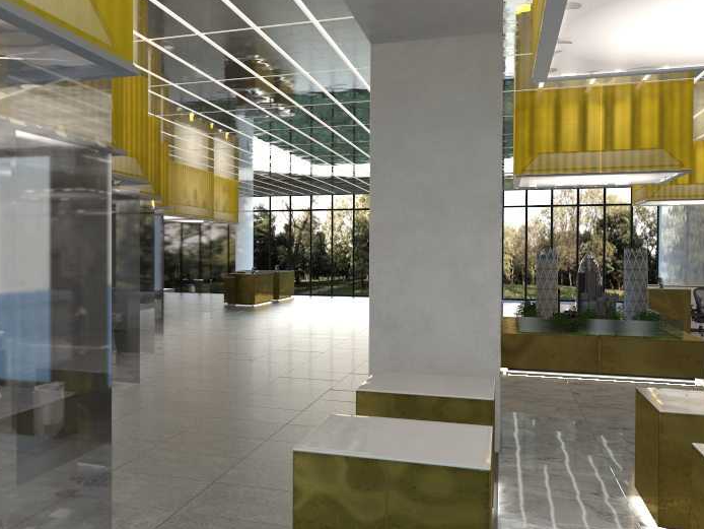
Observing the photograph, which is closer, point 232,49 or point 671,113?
point 232,49

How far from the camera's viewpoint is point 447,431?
7359 millimetres

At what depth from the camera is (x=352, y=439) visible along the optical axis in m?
6.82

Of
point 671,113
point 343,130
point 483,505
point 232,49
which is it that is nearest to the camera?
point 483,505

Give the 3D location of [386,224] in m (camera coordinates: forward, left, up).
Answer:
(12.34, -0.43, 0.53)

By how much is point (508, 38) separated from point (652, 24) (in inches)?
320

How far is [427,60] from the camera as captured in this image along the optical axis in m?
12.2

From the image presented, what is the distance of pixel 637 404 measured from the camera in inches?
405

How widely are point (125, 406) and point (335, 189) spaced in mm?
34868

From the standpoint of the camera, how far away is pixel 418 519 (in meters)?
6.24

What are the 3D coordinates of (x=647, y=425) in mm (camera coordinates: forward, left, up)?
(9613, -2710, -1561)

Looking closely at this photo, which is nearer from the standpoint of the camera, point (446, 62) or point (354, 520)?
point (354, 520)

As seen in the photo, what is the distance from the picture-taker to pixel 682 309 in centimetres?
2978

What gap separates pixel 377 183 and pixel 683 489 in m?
5.24

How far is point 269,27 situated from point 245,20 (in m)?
0.52

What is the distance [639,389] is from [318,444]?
4786 mm

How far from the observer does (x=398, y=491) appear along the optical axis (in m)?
6.26

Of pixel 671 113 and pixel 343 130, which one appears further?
pixel 343 130

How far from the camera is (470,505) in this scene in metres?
6.19

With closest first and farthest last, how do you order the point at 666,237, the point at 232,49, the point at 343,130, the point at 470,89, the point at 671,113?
the point at 470,89 < the point at 232,49 < the point at 671,113 < the point at 343,130 < the point at 666,237

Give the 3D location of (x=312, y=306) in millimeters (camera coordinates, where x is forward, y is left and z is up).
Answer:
(42352, 1854, -1964)

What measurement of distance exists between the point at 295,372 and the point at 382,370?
6814mm

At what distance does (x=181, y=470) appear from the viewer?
9995 mm
